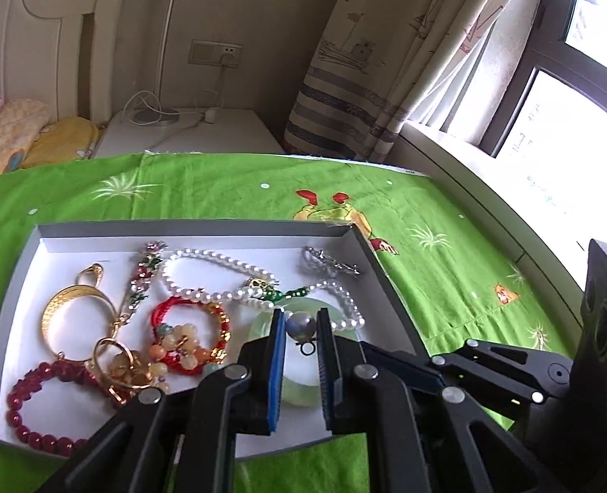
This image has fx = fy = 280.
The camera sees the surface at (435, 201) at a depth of 45.3 centimetres.
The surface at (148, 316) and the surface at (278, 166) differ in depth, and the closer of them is the surface at (148, 316).
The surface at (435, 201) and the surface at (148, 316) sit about 45.9 centimetres from each other.
